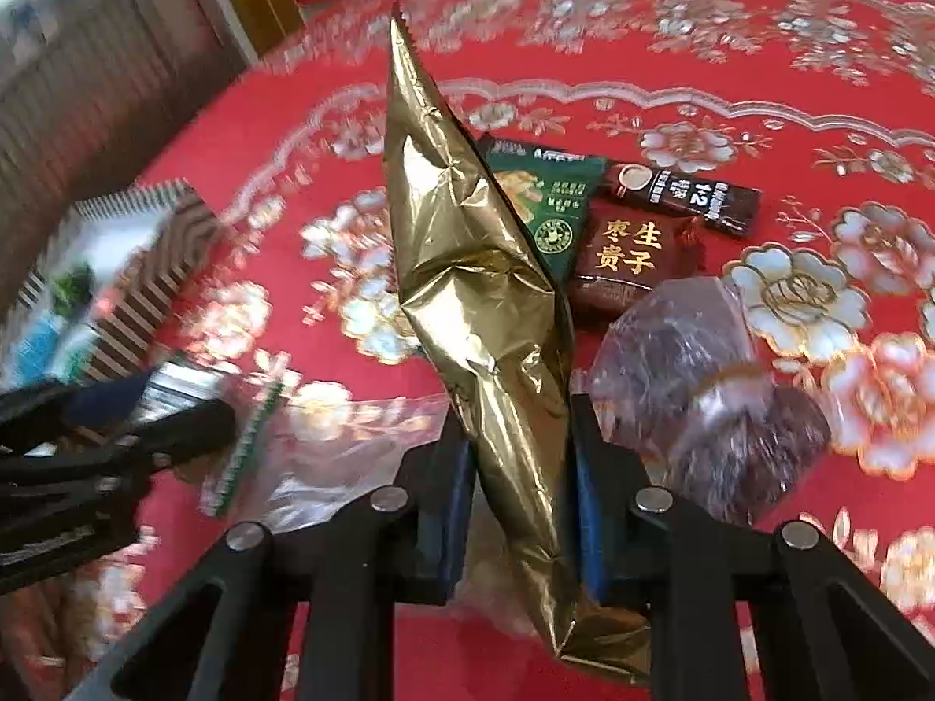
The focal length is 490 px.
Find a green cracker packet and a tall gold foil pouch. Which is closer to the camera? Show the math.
Green cracker packet: pixel (549, 187), depth ≈ 18.6 cm
Tall gold foil pouch: pixel (484, 308), depth ≈ 10.5 cm
Compare the depths: 10.5 < 18.6
Closer to the camera: tall gold foil pouch
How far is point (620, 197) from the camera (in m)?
0.21
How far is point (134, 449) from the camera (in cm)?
10.8
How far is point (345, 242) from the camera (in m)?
0.24
